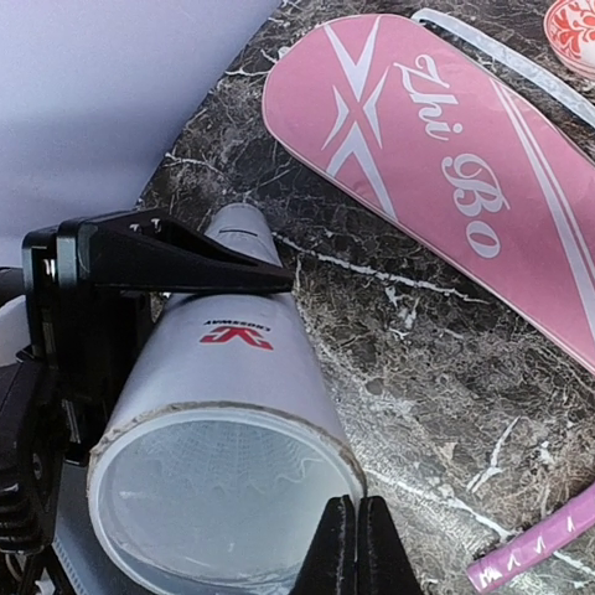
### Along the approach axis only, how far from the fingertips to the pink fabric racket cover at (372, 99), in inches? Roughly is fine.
I'd say 17 in.

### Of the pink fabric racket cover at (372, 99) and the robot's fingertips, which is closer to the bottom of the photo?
The robot's fingertips are nearer the bottom of the photo than the pink fabric racket cover at (372, 99).

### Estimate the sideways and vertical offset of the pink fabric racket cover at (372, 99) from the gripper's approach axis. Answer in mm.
It's 18 mm to the right and 98 mm up in the gripper's frame.

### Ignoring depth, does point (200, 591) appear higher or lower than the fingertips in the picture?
In the picture, point (200, 591) appears lower than the fingertips.

